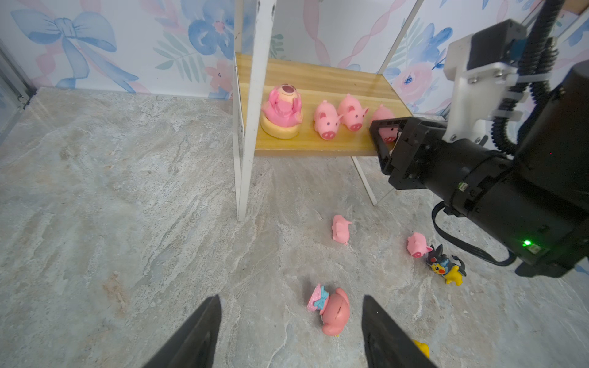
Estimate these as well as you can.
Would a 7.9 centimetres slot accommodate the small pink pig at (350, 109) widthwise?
Yes

